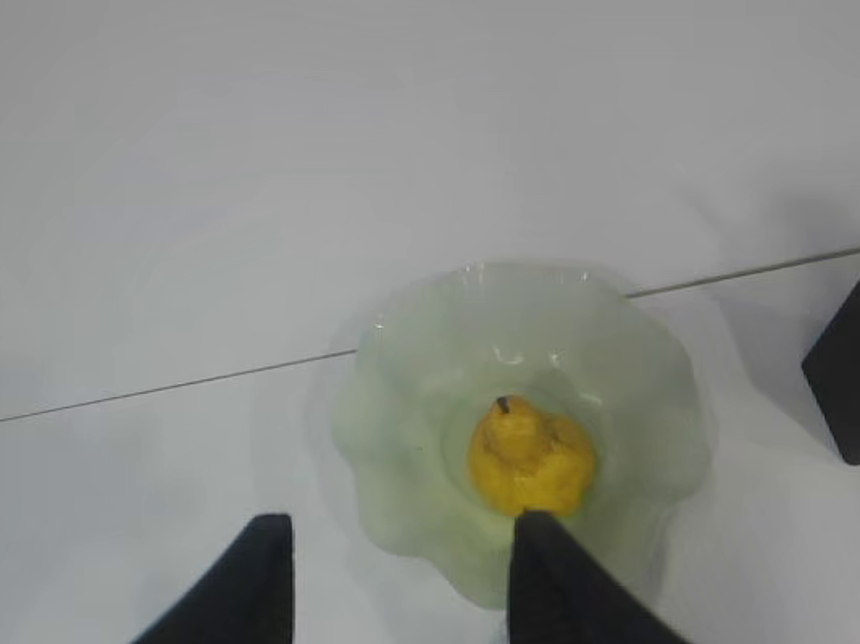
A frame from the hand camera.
> How much lateral travel brings the tool tip in line with the black pen holder near (852, 367)?
That's 26.0 cm right.
> Along the direction of approach, how far does the black pen holder near (852, 367) lie ahead of the tips?
32.1 cm.
